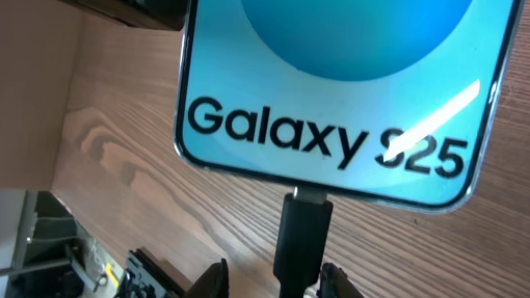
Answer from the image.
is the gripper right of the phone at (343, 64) No
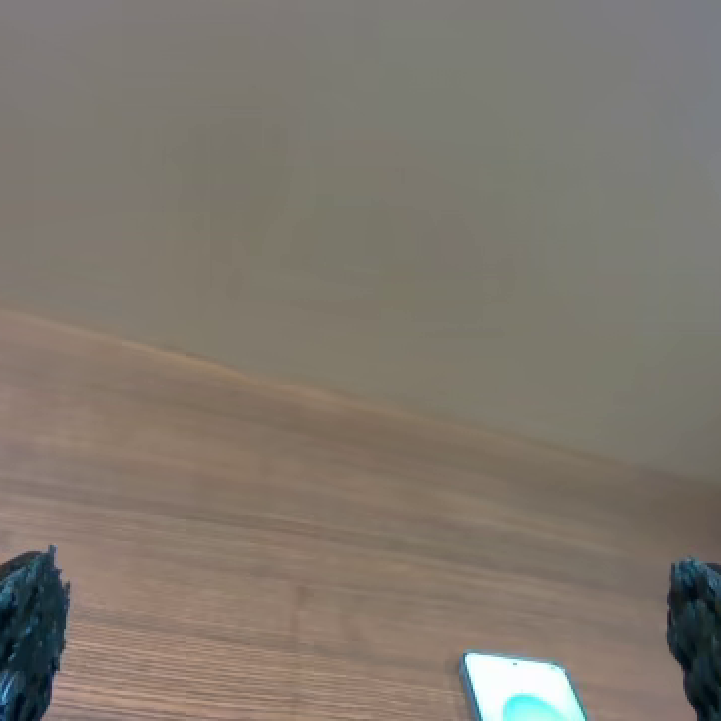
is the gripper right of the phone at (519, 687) No
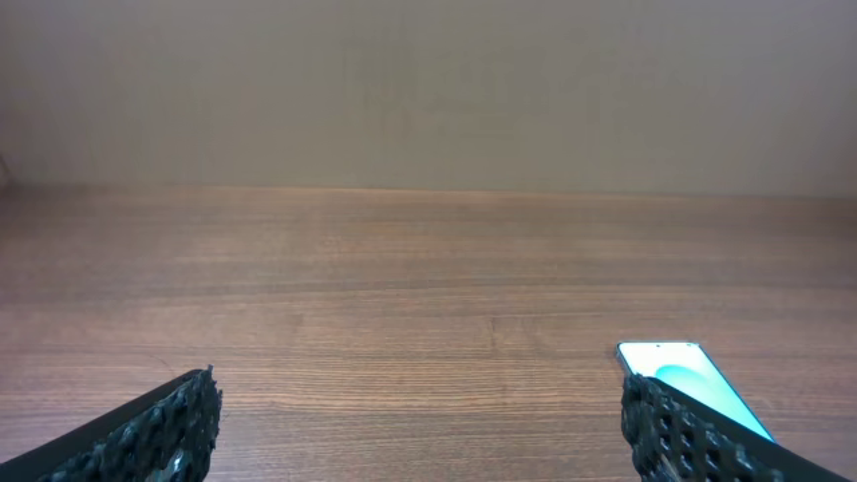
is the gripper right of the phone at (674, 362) No
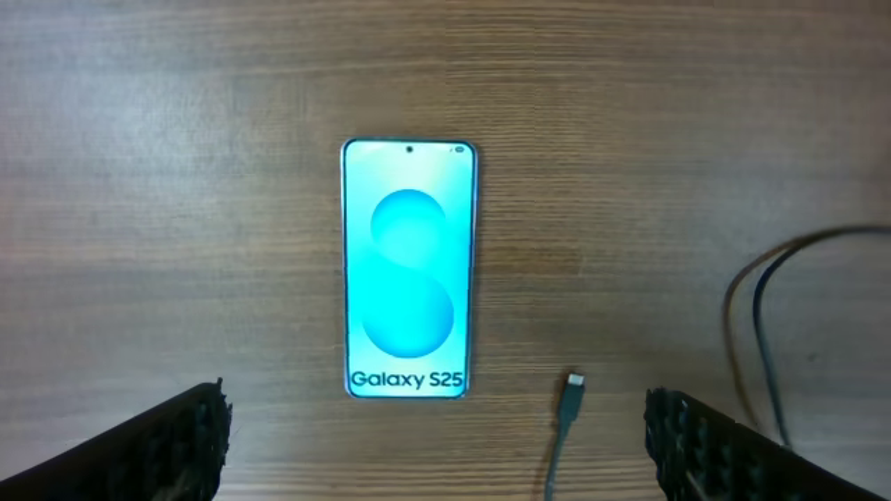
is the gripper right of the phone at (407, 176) Yes
